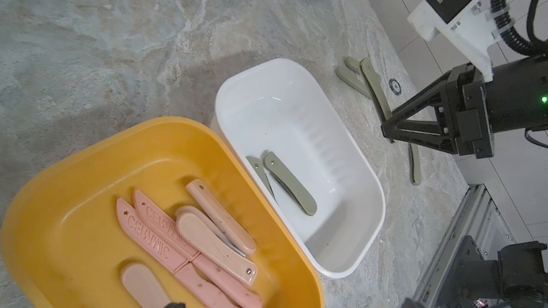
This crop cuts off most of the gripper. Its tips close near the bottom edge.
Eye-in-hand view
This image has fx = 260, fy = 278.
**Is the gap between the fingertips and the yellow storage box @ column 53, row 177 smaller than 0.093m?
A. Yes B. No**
B. No

